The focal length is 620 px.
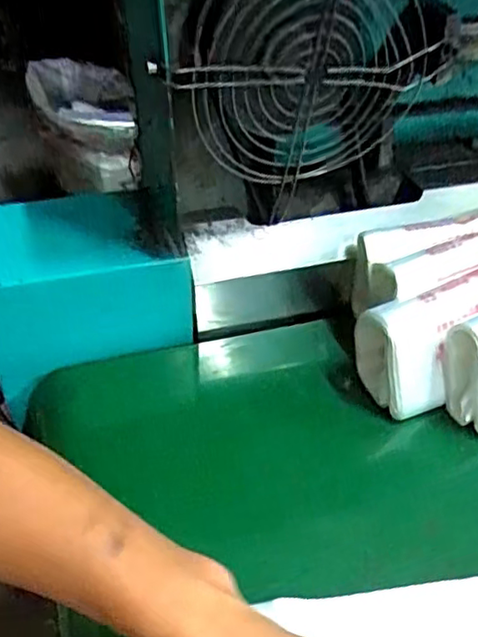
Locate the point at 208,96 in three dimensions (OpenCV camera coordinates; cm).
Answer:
(-1.9, -14.3, 45.0)

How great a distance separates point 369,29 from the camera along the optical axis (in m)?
0.466

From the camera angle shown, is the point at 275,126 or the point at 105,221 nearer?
the point at 275,126

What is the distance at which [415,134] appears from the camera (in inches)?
24.22

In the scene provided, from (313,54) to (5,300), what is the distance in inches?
11.12

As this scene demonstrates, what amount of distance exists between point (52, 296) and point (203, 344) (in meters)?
0.134

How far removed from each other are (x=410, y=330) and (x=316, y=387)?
0.109 metres

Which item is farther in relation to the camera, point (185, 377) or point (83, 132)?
point (83, 132)

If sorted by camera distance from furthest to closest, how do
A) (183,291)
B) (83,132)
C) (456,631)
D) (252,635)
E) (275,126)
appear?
(83,132) → (183,291) → (275,126) → (456,631) → (252,635)

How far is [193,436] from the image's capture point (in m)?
0.579

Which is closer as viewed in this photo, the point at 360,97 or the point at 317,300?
the point at 360,97

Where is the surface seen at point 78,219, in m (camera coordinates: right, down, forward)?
(-0.138, -0.081, 0.572)

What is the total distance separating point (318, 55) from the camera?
0.452 m

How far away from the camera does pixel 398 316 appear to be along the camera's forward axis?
1.578 ft

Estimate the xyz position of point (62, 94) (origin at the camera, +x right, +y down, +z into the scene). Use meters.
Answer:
(-0.481, -0.592, 1.871)

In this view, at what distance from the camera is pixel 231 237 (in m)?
0.552

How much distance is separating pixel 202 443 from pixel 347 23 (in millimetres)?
352

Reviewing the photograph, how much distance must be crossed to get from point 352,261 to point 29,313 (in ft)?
0.914

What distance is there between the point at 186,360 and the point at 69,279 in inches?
4.99

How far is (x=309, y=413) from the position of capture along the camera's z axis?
1.803ft

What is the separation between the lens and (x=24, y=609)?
38.74 inches

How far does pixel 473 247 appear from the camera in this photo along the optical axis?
1.745 ft

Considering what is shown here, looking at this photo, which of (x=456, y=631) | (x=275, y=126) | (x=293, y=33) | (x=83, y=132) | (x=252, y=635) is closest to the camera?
(x=252, y=635)
